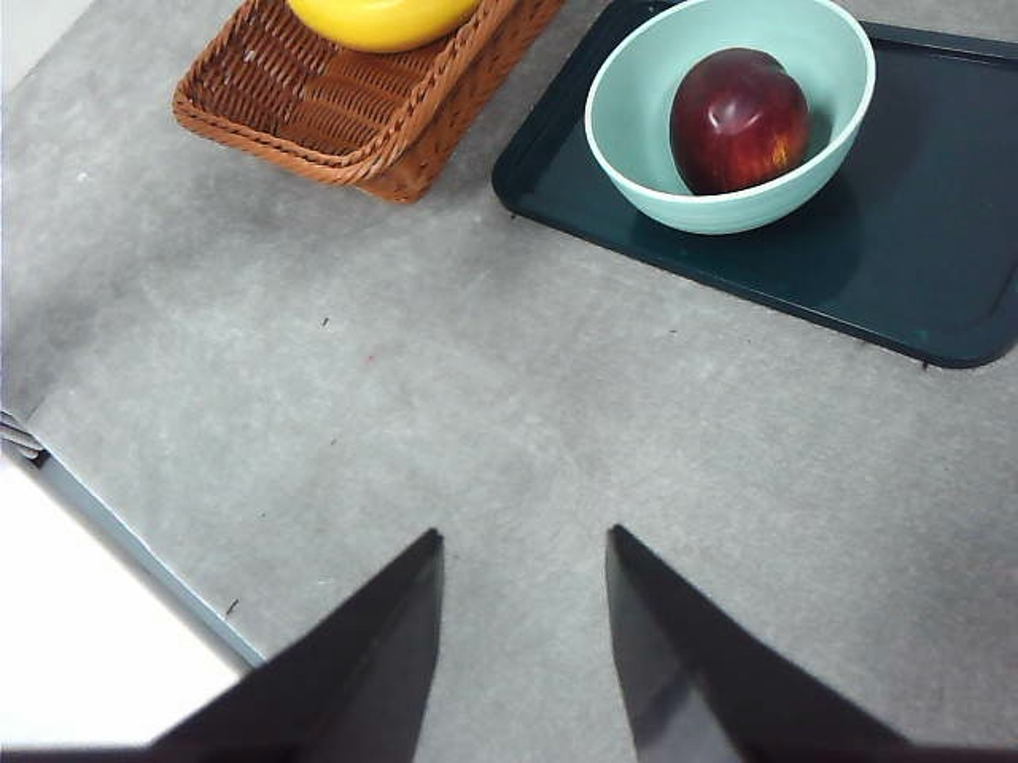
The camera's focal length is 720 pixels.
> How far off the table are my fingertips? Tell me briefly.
I'd estimate 7.1 inches.
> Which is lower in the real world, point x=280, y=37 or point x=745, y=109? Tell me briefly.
It's point x=280, y=37.
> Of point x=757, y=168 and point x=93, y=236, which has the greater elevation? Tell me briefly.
It's point x=757, y=168.
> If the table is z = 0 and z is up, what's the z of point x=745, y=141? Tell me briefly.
It's 2.1 inches up.
